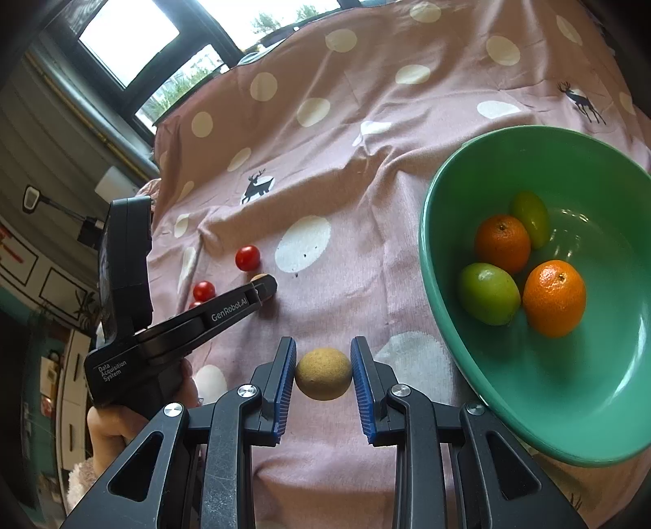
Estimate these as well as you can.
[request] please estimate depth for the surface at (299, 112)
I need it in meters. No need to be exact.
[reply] Approximately 0.39 m.
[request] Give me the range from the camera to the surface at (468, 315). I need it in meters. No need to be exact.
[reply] Approximately 0.14 m.
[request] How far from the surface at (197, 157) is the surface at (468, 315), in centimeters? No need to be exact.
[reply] Approximately 66 cm.
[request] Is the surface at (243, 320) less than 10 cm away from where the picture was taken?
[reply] No.
